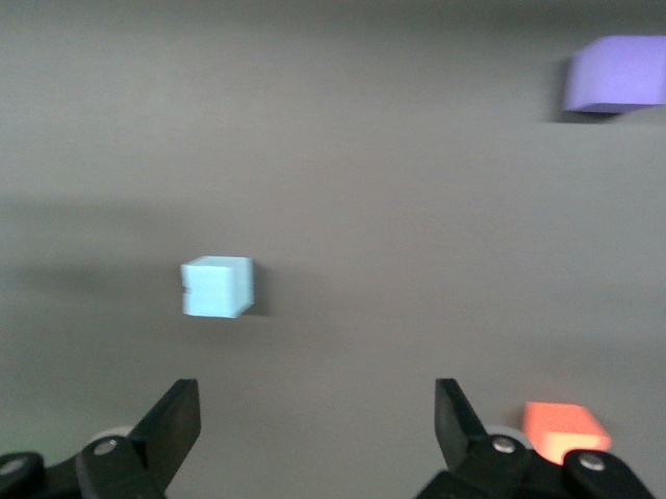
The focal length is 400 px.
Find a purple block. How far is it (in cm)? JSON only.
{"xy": [618, 72], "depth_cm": 37.9}
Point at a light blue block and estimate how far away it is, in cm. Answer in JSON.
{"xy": [219, 283], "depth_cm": 46.8}
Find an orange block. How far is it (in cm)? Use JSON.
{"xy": [558, 428], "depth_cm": 46.1}
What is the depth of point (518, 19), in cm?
42.9
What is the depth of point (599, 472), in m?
0.091
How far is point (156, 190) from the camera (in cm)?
51.8
